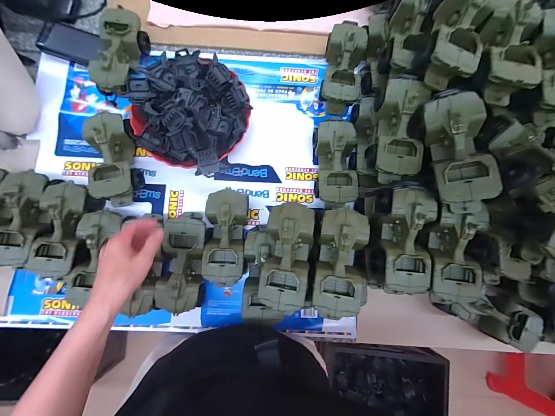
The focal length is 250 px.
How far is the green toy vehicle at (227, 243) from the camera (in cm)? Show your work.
Opposite edges: (227, 188), (222, 287)
True size: about 20.1 cm
Apparent size = sqrt((227 - 222)^2 + (287 - 188)^2) = 99 px
Distance = focal length * true size / apparent size = 250 * 20.1 / 99 = 50.8 cm
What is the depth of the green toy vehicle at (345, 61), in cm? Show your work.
Opposite edges: (350, 21), (336, 115)
True size: about 21.3 cm
Apparent size = sqrt((350 - 336)^2 + (115 - 21)^2) = 95 px
Distance = focal length * true size / apparent size = 250 * 21.3 / 95 = 56.1 cm
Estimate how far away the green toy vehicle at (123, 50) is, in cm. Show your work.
Opposite edges: (129, 9), (107, 94)
True size: about 19.2 cm
Apparent size = sqrt((129 - 107)^2 + (94 - 9)^2) = 88 px
Distance = focal length * true size / apparent size = 250 * 19.2 / 88 = 54.5 cm
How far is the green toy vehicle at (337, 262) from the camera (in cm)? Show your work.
Opposite edges: (348, 207), (337, 320)
True size: about 19.4 cm
Apparent size = sqrt((348 - 337)^2 + (320 - 207)^2) = 114 px
Distance = focal length * true size / apparent size = 250 * 19.4 / 114 = 42.5 cm
